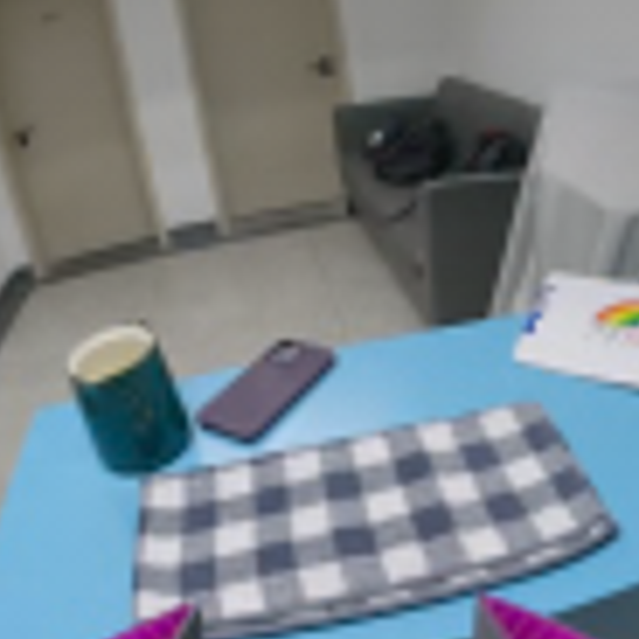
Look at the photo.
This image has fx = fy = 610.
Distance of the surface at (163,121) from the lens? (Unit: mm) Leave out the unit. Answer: 3569
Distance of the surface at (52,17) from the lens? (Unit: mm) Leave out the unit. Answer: 3272
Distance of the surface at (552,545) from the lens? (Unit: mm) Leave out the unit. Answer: 410
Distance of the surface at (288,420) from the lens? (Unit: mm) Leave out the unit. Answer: 618
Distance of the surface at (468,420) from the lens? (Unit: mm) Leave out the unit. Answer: 552
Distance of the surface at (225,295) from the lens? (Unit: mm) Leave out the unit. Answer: 3215
